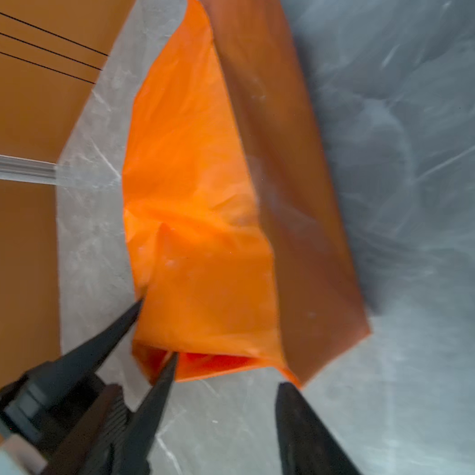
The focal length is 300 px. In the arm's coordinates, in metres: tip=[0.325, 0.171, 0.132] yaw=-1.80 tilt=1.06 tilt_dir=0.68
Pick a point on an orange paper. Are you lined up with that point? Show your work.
Orange paper: at (242, 262)
Spot straight below the gripper: (279, 368)
Error right in the image ≈ -0.022 m
Error up in the image ≈ 0.038 m
Image right, in the arm's axes = (cos(yaw), sin(yaw)) = (cos(-1.80), sin(-1.80)) = (-0.227, -0.974)
Image up, in the arm's axes = (-sin(yaw), cos(yaw)) = (0.974, -0.227)
Move = error right · image right + error up · image up = -0.022 · (-0.227, -0.974) + 0.038 · (0.974, -0.227) = (0.042, 0.013) m
Goal = tip + move = (0.325, 0.171) + (0.042, 0.013) = (0.367, 0.184) m
Distance to move = √(0.042² + 0.013²) = 0.044 m
Lined up (within 0.02 m)? 0.044 ≥ 0.02, so no
